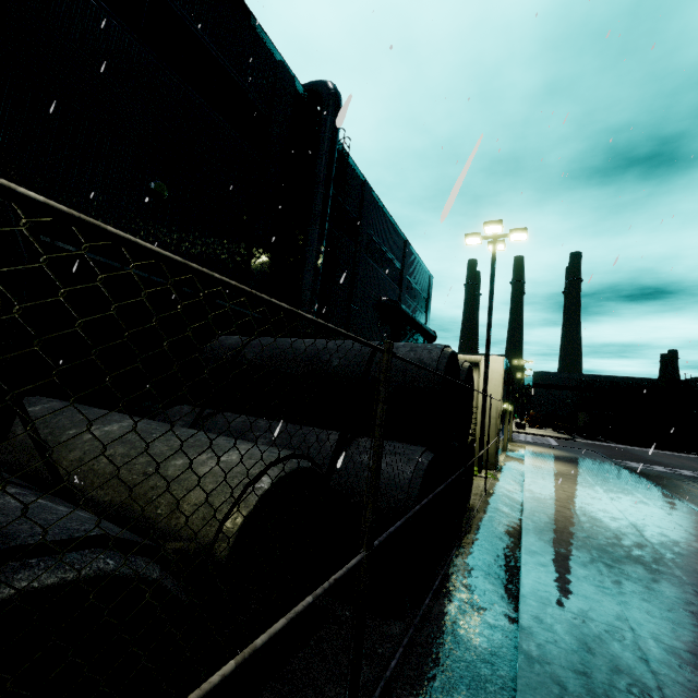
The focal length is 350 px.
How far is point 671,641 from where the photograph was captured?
419 cm

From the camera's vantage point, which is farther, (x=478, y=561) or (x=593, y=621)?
(x=478, y=561)

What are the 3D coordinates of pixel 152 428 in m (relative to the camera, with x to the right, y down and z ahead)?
(-2.44, 0.98, 4.33)

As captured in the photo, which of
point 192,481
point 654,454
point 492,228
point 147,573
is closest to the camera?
point 147,573

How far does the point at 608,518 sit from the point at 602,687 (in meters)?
7.45

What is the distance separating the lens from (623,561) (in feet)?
21.3

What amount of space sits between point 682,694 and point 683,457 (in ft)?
153

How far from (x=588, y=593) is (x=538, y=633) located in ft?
5.57

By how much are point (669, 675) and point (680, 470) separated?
95.7 ft

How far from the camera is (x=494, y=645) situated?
4051 millimetres

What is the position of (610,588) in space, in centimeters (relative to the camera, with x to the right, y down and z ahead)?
(401, 368, 536)

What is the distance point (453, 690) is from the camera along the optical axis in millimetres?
3297

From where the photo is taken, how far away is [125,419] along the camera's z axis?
471 cm

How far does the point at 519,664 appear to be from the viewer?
3523 millimetres

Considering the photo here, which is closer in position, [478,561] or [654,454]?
[478,561]

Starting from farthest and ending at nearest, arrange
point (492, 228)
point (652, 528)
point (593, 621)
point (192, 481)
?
1. point (492, 228)
2. point (652, 528)
3. point (593, 621)
4. point (192, 481)

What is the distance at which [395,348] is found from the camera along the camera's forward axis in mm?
6293

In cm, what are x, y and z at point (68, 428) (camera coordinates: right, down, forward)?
(-361, 102, 448)

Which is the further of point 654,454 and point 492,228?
point 654,454

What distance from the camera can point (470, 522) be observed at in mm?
8070

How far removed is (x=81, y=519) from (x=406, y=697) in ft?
10.8

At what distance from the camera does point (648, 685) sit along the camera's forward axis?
11.3 feet

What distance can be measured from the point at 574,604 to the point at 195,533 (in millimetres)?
5751
